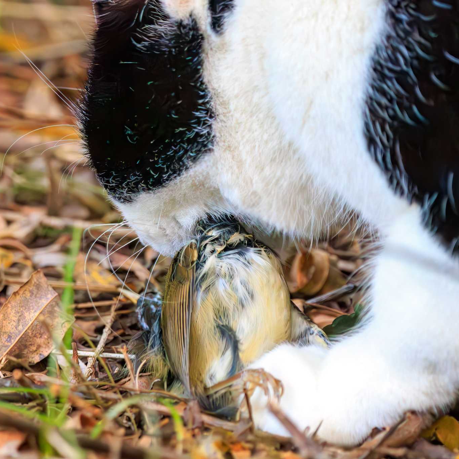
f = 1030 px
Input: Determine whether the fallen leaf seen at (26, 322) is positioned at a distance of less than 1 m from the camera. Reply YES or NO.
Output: YES
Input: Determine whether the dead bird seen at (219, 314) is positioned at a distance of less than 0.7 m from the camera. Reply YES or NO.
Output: YES
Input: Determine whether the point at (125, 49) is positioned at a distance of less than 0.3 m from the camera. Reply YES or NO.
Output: NO
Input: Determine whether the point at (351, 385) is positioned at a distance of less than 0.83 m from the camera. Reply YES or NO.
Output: YES
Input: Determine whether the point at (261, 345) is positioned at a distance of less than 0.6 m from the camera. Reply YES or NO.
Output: YES
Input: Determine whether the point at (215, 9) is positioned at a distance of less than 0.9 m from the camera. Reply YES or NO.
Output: YES
